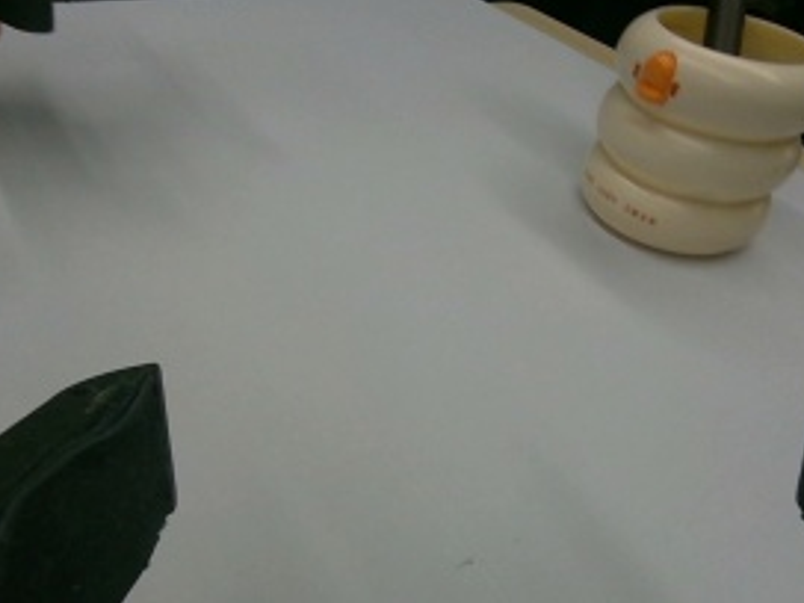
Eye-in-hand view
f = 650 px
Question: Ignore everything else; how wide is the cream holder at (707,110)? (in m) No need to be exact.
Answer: Best guess: 0.10 meters.

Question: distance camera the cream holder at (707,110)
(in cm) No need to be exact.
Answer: Somewhere near 28 centimeters.

